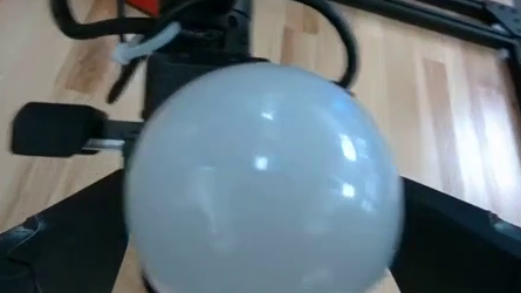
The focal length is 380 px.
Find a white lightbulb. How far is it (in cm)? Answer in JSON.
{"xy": [264, 188], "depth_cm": 7.5}
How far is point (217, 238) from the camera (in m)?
0.076
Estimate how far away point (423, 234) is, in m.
0.084
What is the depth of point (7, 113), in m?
0.365
